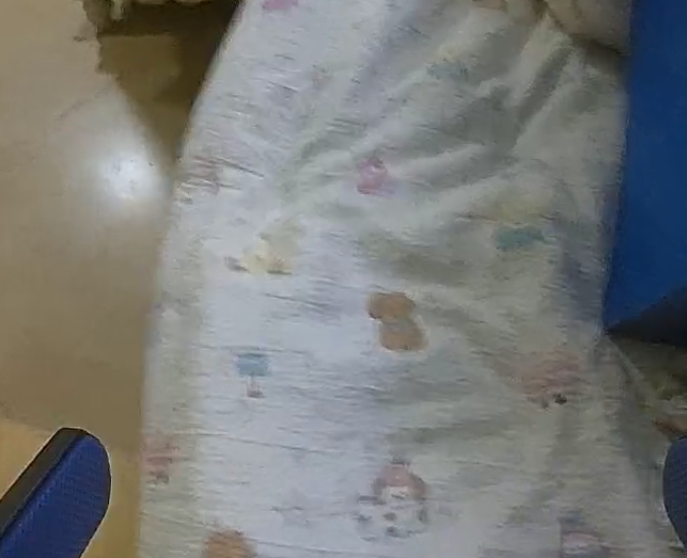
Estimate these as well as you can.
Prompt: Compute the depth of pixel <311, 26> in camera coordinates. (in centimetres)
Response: Looks like 32.0 cm.

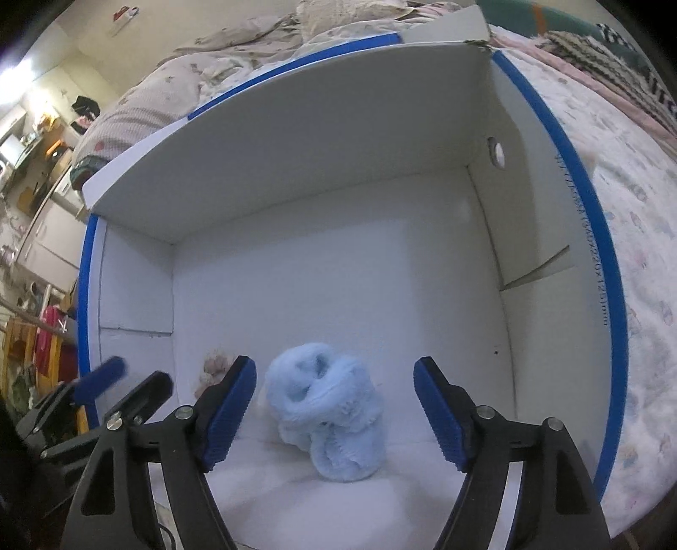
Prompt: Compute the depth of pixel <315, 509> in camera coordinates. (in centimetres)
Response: Looks like 10.4 cm.

